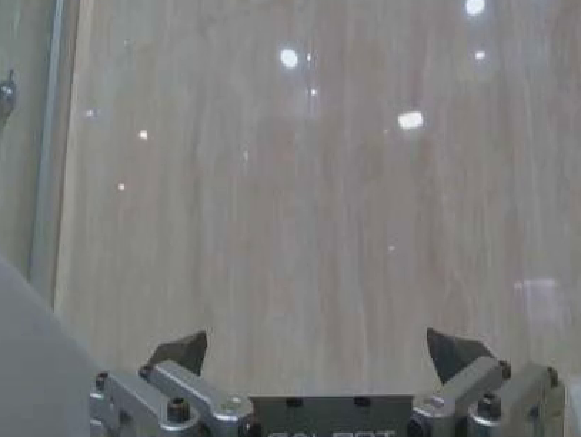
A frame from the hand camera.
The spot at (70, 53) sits 102.7 cm from the camera.
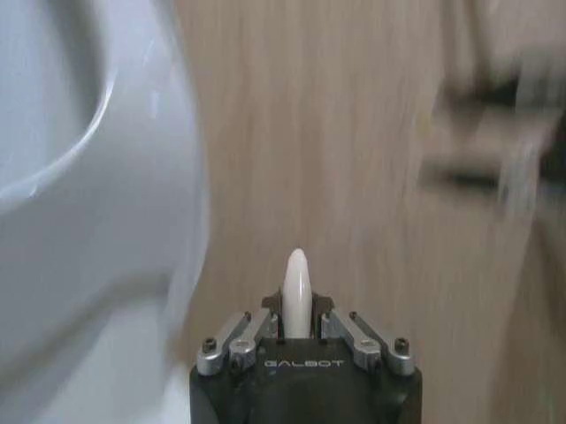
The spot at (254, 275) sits 53.3 cm from the camera.
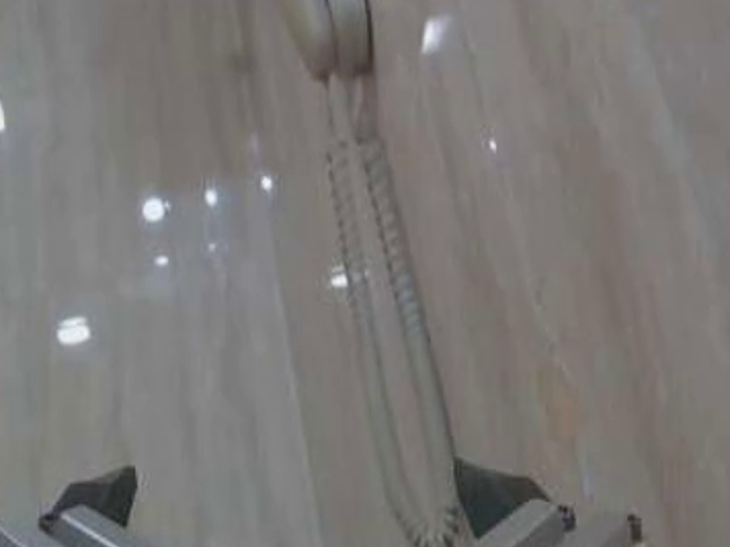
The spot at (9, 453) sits 100.4 cm from the camera.
